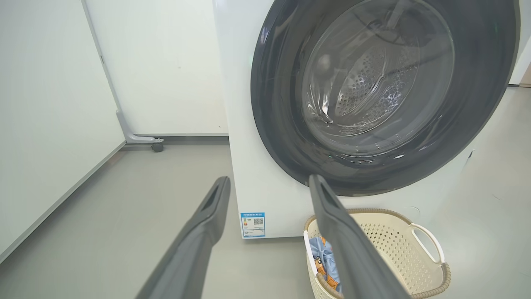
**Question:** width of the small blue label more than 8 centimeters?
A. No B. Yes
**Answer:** A. No

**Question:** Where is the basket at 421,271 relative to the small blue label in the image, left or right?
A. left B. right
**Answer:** B. right

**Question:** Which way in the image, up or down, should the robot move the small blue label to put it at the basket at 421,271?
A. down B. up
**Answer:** A. down

